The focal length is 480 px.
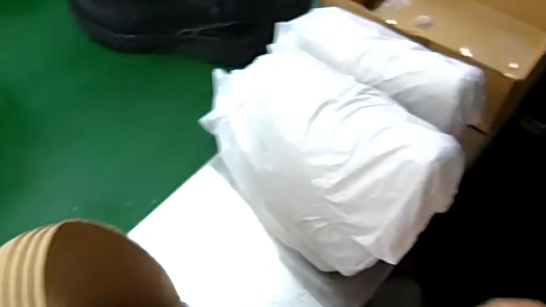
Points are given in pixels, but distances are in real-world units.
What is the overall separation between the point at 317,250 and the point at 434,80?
7.28 inches

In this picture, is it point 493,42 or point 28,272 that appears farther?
point 493,42

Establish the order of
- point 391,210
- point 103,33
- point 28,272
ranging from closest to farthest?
1. point 28,272
2. point 391,210
3. point 103,33

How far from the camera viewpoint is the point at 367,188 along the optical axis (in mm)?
368

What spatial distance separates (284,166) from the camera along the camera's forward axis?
0.411 meters

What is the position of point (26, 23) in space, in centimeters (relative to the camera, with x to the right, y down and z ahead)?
(-37.2, -19.8, 73.7)

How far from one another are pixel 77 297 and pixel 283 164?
7.82 inches

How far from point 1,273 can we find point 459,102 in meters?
0.368

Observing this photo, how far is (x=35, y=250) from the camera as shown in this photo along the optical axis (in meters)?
0.310

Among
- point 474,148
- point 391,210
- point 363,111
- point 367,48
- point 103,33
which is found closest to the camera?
point 391,210

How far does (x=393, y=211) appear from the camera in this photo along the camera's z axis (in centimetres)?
35.5

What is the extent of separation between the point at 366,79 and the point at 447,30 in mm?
278

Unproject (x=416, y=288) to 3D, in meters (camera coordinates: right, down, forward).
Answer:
(0.304, 0.282, 1.006)

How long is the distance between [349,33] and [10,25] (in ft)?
1.753

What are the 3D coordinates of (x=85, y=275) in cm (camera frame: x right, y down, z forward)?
(-15.2, 9.9, 40.5)

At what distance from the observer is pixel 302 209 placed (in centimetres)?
40.9

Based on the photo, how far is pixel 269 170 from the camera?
430 mm

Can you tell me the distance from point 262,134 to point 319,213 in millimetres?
85

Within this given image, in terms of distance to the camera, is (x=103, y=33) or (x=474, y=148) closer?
(x=474, y=148)

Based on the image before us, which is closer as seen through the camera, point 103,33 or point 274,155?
point 274,155

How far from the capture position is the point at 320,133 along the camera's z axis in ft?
1.292

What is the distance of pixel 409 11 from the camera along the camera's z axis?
2.220 ft

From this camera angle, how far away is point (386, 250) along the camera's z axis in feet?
1.212
